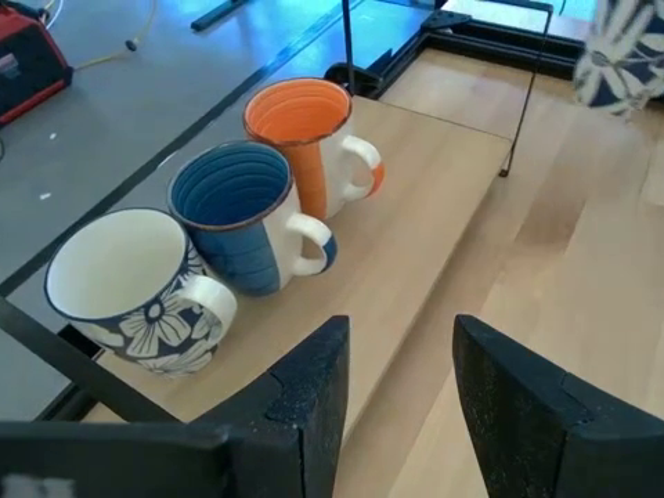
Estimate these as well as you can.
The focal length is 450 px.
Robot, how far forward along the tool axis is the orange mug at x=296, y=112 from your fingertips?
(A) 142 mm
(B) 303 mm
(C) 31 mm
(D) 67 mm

B

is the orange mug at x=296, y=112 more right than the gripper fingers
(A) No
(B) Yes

A

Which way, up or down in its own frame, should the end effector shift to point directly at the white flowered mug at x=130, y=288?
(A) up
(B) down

B

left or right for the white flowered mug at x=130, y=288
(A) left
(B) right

A

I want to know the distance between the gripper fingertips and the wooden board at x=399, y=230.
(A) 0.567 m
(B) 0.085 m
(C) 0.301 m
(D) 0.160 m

C

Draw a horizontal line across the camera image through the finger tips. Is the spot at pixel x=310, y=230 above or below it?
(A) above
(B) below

A

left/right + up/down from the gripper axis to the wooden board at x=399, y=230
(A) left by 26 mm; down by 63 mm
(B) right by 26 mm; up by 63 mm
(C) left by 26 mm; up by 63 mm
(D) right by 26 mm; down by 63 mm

D

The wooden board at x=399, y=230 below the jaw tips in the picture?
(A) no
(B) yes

A

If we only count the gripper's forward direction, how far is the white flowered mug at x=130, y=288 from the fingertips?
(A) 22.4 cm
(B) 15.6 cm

B

